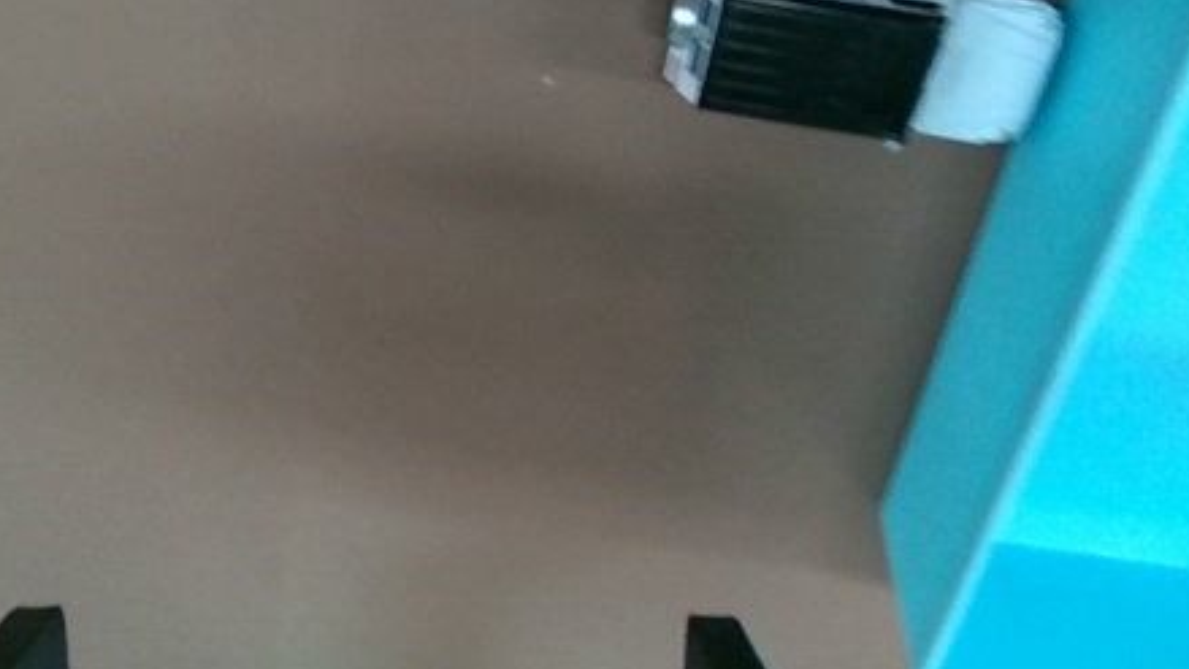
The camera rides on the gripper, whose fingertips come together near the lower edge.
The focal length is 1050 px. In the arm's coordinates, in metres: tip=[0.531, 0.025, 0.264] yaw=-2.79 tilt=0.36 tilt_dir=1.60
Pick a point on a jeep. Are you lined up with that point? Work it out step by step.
Jeep: at (857, 66)
Going straight down, the gripper lands at: (501, 106)
Offset right in the picture ≈ 0.116 m
Offset up in the picture ≈ 0.033 m
Picture right, in the arm's axes = (cos(yaw), sin(yaw)) = (cos(-2.79), sin(-2.79)) = (-0.939, -0.344)
Picture up, in the arm's axes = (-sin(yaw), cos(yaw)) = (0.344, -0.939)
Move = offset right × picture right + offset up × picture up = 0.116 × (-0.939, -0.344) + 0.033 × (0.344, -0.939) = (-0.098, -0.071) m
New position = tip + move = (0.531, 0.025) + (-0.098, -0.071) = (0.433, -0.046) m
Distance to move = √((-0.098)² + (-0.071)²) = 0.121 m
Lined up (within 0.02 m)? 0.121 ≥ 0.02, so no
